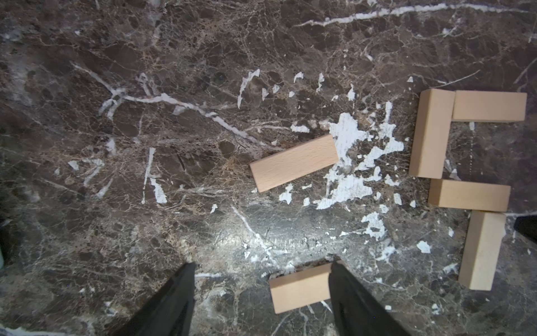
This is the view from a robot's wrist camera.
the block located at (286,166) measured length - 0.09 m
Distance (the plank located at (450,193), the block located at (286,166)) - 0.19 m
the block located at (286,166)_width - 0.03 m
